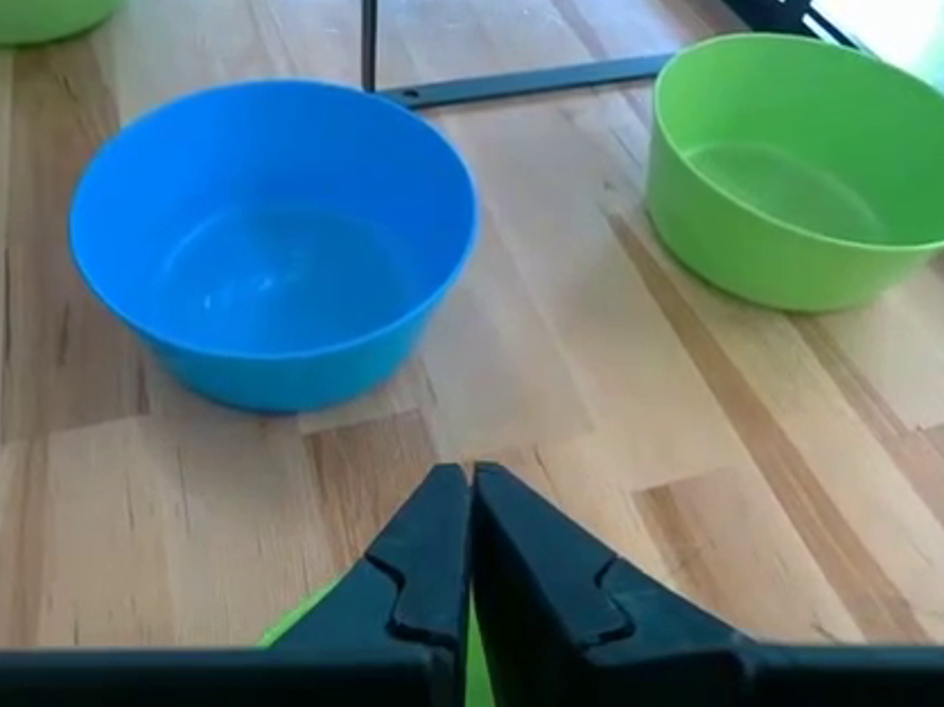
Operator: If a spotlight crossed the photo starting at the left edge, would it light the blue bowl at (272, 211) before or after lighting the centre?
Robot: before
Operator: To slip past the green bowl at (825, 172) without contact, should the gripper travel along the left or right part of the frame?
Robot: left
